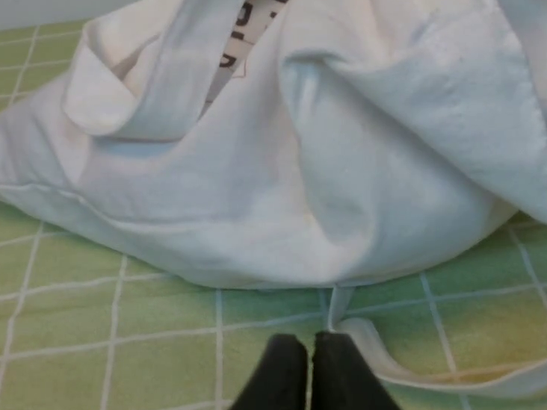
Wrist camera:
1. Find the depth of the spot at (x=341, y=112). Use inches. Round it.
About 9 inches.
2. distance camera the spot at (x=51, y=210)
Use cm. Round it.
About 33 centimetres.
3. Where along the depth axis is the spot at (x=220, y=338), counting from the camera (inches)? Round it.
About 11 inches.
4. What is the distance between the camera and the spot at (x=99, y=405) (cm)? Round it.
About 27 centimetres.
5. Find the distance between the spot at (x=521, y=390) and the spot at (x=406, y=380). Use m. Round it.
About 0.04 metres.
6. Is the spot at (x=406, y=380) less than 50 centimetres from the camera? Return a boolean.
True
